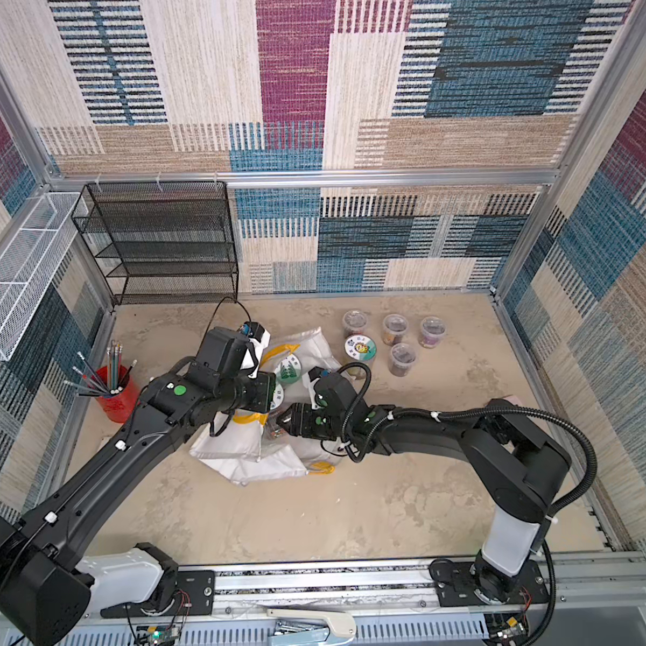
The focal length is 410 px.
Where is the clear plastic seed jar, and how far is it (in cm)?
(356, 320), 110.1 cm
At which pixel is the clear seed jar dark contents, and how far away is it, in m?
(432, 328), 1.076 m
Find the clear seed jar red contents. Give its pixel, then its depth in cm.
(395, 323), 108.6 cm
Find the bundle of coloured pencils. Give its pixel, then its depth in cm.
(114, 350), 90.9 cm
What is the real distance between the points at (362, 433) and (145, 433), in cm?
36.1
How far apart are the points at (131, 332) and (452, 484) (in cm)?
90.4
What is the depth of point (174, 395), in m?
0.523
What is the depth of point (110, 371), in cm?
92.9
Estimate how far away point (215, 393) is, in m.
0.564
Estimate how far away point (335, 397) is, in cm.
72.4
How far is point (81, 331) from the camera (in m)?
1.116
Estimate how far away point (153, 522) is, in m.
0.832
